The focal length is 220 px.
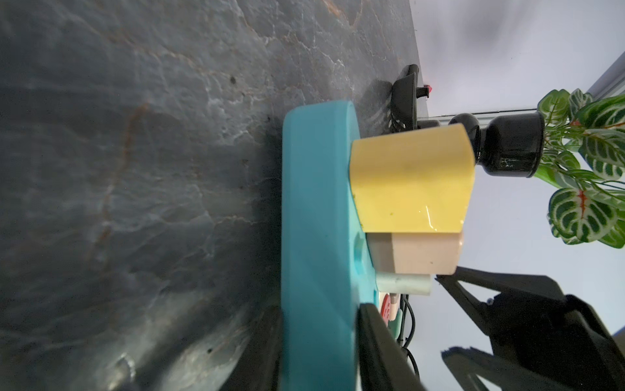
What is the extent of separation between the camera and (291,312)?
0.266 feet

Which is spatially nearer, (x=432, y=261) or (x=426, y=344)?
(x=432, y=261)

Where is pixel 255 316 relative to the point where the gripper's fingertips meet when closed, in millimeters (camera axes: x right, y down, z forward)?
(-30, 7, 13)

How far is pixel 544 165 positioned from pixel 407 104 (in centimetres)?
26.4

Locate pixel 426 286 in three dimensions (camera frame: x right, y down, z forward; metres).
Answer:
(0.064, 0.050, 0.126)

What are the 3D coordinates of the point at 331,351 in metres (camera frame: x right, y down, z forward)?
(0.006, 0.051, 0.075)

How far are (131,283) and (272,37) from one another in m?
0.11

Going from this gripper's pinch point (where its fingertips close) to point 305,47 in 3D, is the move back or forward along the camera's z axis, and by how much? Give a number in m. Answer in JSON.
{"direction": "forward", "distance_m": 0.030}

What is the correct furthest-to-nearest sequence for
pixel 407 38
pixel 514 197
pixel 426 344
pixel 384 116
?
pixel 426 344 → pixel 514 197 → pixel 407 38 → pixel 384 116

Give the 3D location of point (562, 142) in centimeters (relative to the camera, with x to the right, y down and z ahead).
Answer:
(37.5, -7.1, 33.2)

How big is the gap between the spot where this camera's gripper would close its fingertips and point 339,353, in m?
0.02

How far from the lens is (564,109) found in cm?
34.3

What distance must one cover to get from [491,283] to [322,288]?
0.15m

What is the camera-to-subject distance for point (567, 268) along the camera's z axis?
583mm

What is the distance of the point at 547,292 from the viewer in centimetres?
14.8

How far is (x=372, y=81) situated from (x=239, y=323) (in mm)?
224

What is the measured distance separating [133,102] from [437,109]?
79.4 cm

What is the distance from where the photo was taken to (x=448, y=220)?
86 millimetres

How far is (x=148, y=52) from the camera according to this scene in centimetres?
6.3

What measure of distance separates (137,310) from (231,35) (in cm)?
9.5

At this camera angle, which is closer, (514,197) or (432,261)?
(432,261)

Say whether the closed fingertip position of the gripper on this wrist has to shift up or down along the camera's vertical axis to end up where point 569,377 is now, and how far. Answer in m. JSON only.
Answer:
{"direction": "down", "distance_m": 0.054}

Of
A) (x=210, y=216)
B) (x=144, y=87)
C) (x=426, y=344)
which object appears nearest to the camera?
(x=144, y=87)

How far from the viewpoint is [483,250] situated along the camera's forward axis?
0.67 metres

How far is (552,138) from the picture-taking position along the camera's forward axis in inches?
13.24

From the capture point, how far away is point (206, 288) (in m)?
0.09

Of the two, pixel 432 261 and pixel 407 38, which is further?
pixel 407 38
